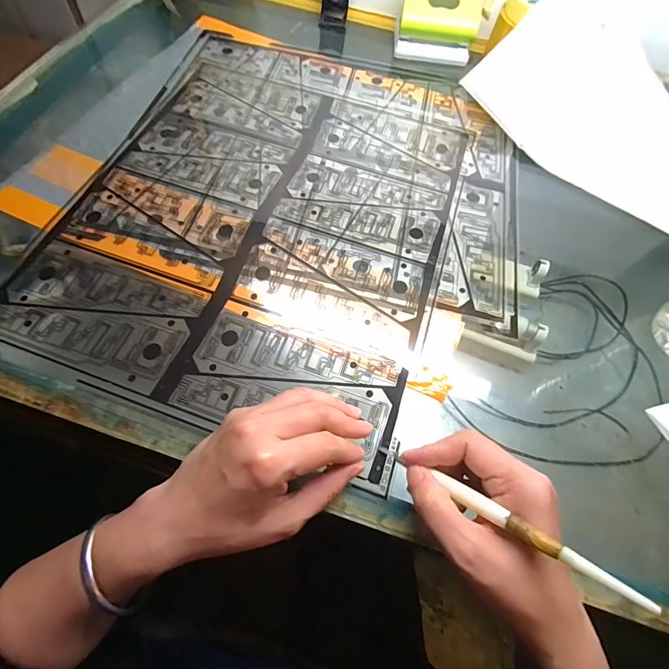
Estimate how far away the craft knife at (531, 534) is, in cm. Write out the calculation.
Edge pixels: (435, 479), (661, 609)
Physical size parallel to the image plane ≈ 14.5 cm
Size in pixels = √((661 − 435)² + (609 − 479)²) = 261 px
Focal length ≈ 370 px
Depth = focal length × physical size / size in pixels = 370 × 14.5 / 261 = 20.6 cm
